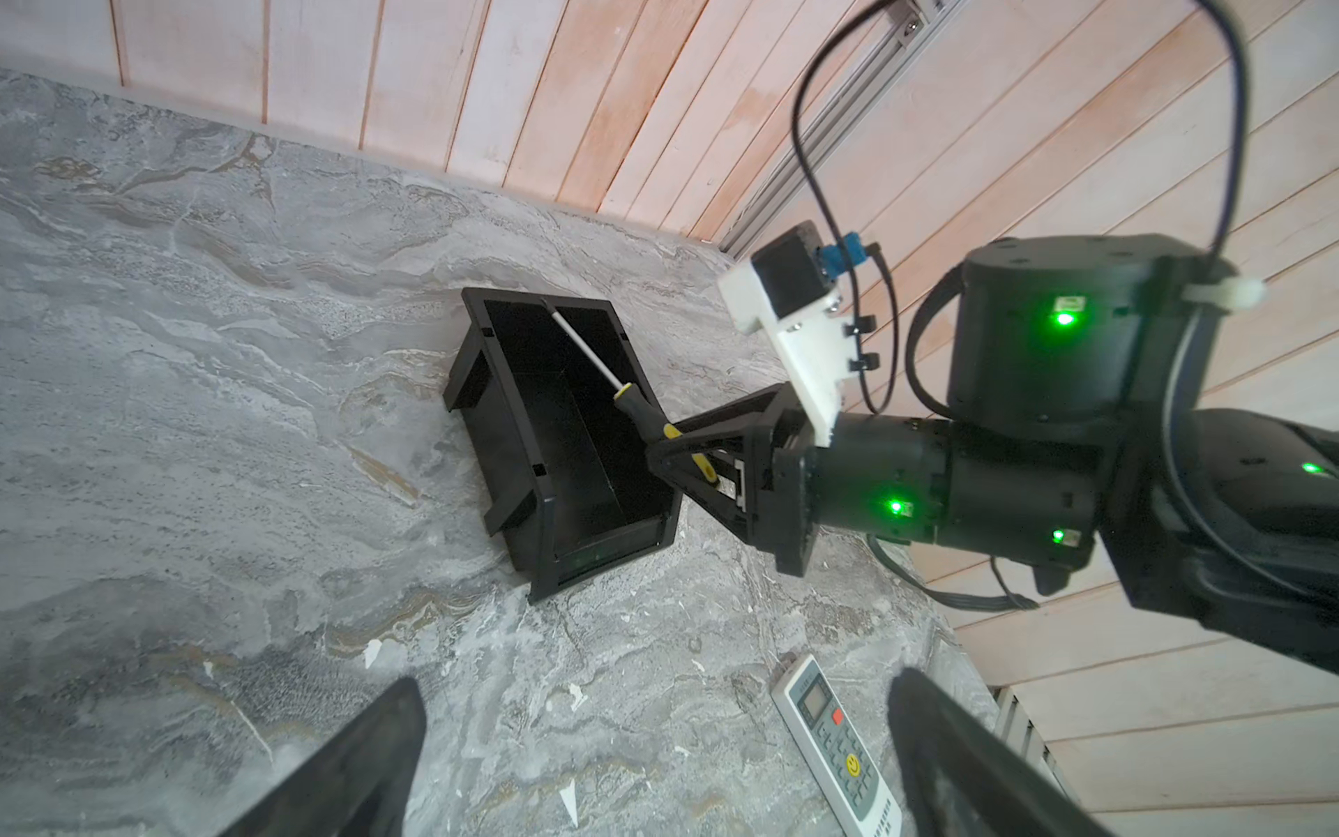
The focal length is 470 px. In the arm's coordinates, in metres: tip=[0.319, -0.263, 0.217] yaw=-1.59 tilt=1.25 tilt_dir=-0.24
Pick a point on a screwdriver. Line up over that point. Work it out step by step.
Screwdriver: at (653, 425)
Where the gripper would land: (420, 787)
Gap right in the image ≈ 0.058 m
Gap up in the image ≈ 0.161 m
Image right, in the arm's axes = (cos(yaw), sin(yaw)) = (cos(-1.59), sin(-1.59)) = (-0.019, -1.000)
Image up, in the arm's axes = (-sin(yaw), cos(yaw)) = (1.000, -0.019)
Move = gap right × image right + gap up × image up = 0.058 × (-0.019, -1.000) + 0.161 × (1.000, -0.019) = (0.160, -0.061) m
Target = tip + move = (0.319, -0.263) + (0.160, -0.061) = (0.479, -0.324) m
Distance to move = √(0.160² + (-0.061)²) = 0.171 m
Lined up before the move (within 0.02 m)? 0.171 ≥ 0.02, so no
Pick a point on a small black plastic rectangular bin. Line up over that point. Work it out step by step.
Small black plastic rectangular bin: at (583, 510)
Where the gripper would land: (420, 787)
Gap right in the image ≈ 0.064 m
Gap up in the image ≈ 0.161 m
Image right, in the arm's axes = (cos(yaw), sin(yaw)) = (cos(-1.59), sin(-1.59)) = (-0.019, -1.000)
Image up, in the arm's axes = (-sin(yaw), cos(yaw)) = (1.000, -0.019)
Move = gap right × image right + gap up × image up = 0.064 × (-0.019, -1.000) + 0.161 × (1.000, -0.019) = (0.160, -0.067) m
Target = tip + move = (0.319, -0.263) + (0.160, -0.067) = (0.479, -0.330) m
Distance to move = √(0.160² + (-0.067)²) = 0.173 m
Lined up before the move (within 0.02 m)? 0.173 ≥ 0.02, so no
